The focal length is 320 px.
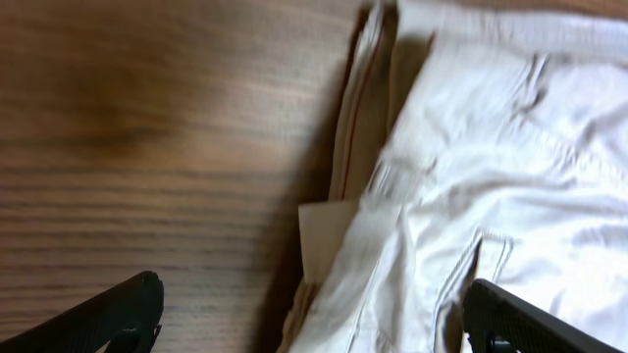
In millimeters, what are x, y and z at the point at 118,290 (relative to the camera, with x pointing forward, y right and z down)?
(77, -48, 28)

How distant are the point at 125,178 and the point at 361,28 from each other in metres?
0.119

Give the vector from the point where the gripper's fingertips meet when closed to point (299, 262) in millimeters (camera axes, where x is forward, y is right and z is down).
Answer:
(64, -7, 9)

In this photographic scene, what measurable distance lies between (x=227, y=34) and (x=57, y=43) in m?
0.059

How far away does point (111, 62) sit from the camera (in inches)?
4.66

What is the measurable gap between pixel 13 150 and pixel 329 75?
0.125m

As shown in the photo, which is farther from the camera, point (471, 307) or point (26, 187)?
point (26, 187)

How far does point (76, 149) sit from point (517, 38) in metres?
0.209

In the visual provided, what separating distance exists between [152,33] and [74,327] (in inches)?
4.05

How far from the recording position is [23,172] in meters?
0.119

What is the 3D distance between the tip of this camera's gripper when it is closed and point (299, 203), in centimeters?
6.1

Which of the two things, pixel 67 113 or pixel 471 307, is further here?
pixel 67 113

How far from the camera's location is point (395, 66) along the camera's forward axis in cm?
14.6

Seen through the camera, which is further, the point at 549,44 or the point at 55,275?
the point at 549,44

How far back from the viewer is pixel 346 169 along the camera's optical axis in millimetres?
152

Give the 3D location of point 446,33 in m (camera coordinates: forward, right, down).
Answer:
(0.147, 0.061, -0.067)

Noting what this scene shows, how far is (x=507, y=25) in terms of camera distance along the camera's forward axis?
15.9 cm

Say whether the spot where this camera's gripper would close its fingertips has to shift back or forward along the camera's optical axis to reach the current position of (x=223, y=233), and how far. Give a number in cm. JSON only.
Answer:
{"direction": "forward", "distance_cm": 5.0}

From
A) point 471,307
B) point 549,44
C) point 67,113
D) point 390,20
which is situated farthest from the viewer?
point 549,44

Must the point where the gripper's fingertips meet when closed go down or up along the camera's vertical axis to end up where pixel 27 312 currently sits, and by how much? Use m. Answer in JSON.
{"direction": "down", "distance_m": 0.022}

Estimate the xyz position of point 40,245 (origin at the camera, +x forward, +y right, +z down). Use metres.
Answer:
(0.126, -0.110, 0.027)

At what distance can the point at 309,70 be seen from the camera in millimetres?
138

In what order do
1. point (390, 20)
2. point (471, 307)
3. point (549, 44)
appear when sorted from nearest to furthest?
point (471, 307)
point (390, 20)
point (549, 44)

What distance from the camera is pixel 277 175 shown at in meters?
0.145

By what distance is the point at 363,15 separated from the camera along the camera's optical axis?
139mm

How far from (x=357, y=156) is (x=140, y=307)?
10.5 cm

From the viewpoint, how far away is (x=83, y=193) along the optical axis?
12.6 cm
